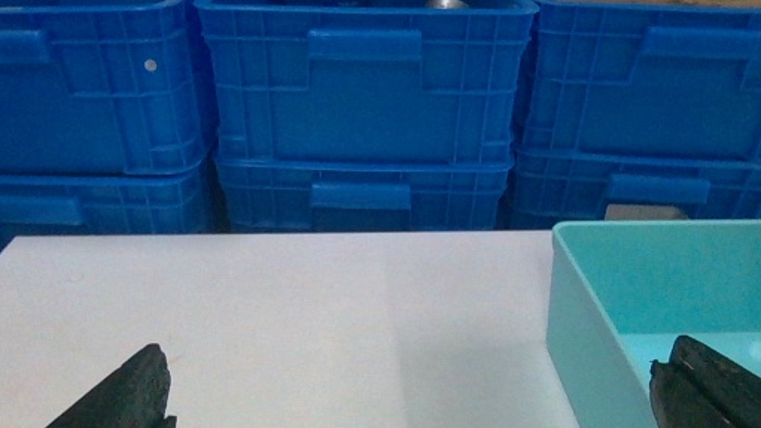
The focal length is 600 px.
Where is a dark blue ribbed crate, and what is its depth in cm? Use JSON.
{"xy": [393, 81], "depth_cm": 57.4}
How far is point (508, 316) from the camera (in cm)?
49.3
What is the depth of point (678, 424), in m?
0.096
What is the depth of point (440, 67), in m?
0.566
